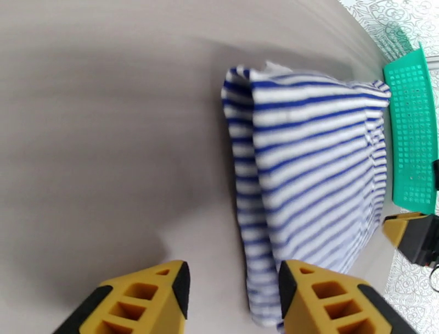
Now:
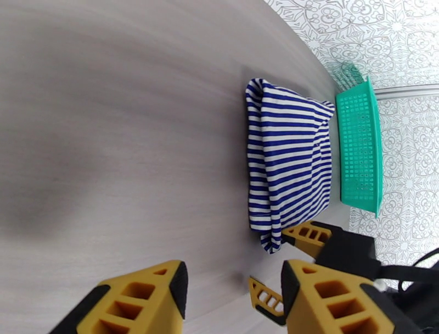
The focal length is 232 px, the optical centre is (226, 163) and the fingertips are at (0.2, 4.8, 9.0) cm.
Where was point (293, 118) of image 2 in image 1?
[329, 117]
